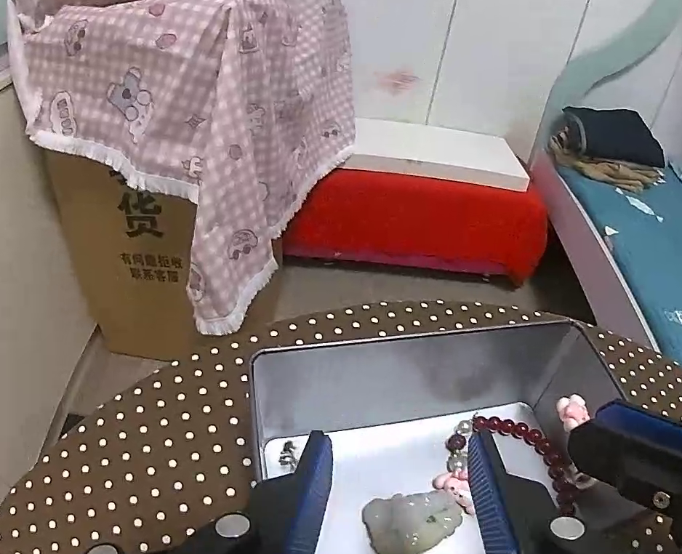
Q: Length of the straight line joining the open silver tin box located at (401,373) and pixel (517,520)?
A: around 11.2cm
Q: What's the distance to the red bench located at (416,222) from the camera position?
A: around 126.7cm
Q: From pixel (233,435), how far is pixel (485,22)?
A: around 140.4cm
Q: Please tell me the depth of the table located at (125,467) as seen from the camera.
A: around 18.8cm
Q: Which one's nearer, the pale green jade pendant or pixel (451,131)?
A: the pale green jade pendant
